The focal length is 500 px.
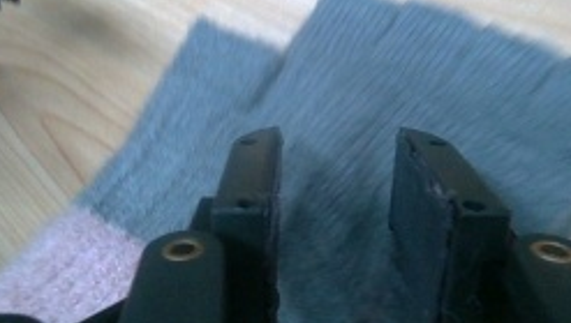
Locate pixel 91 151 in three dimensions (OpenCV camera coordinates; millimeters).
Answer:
(-63, -3, 164)

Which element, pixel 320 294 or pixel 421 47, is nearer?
pixel 320 294

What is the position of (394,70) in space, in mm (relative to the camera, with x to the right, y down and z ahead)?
(26, -22, 118)

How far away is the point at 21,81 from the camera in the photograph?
0.603 ft

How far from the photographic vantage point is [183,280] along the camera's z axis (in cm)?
6.0

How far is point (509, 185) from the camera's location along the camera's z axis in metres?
0.097

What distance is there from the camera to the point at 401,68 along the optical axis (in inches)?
4.65

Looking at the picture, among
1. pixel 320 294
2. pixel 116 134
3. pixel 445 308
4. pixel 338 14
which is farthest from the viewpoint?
pixel 116 134

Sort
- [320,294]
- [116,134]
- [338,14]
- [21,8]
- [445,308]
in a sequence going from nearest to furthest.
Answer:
[445,308] → [320,294] → [338,14] → [116,134] → [21,8]

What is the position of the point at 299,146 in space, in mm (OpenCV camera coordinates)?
(3, -3, 109)

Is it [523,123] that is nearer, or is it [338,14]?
[523,123]

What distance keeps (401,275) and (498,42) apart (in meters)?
0.058

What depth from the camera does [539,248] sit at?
0.066 m

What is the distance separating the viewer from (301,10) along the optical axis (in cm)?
17.1

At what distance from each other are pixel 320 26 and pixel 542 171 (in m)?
0.069

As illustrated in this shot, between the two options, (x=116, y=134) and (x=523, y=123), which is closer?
(x=523, y=123)

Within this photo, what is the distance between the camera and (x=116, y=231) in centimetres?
10.7

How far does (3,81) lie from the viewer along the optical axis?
0.609ft

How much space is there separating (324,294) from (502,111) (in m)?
0.051

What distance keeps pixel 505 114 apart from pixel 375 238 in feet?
0.121

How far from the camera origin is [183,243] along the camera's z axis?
0.216 feet

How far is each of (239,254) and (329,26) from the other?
3.31 inches
